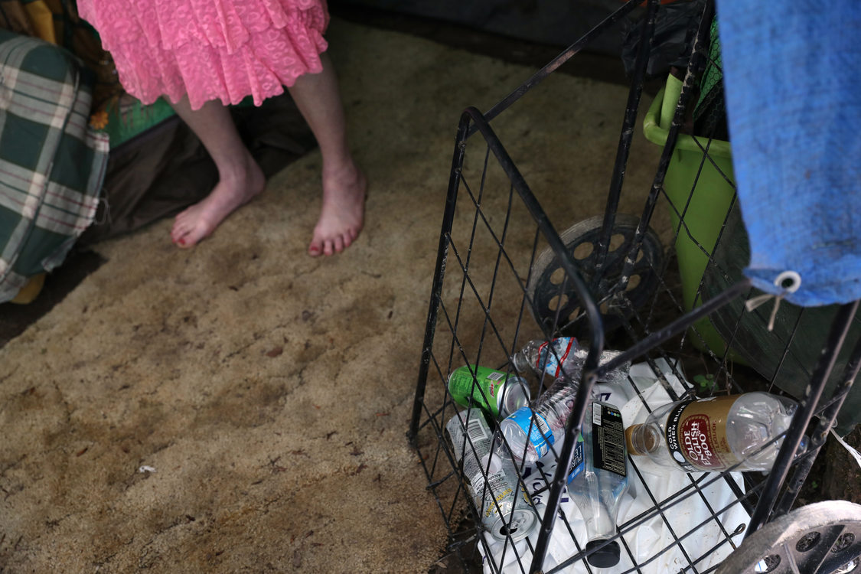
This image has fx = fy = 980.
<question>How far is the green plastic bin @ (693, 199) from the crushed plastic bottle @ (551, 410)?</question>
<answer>Approximately 0.41 meters</answer>
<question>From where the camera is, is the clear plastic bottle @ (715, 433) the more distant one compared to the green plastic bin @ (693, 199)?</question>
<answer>No</answer>
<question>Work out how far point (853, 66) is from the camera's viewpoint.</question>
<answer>Approximately 0.99 meters</answer>
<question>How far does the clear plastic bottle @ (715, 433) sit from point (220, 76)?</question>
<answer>Approximately 1.08 meters</answer>
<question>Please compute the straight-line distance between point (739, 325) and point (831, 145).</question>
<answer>Approximately 0.60 meters</answer>
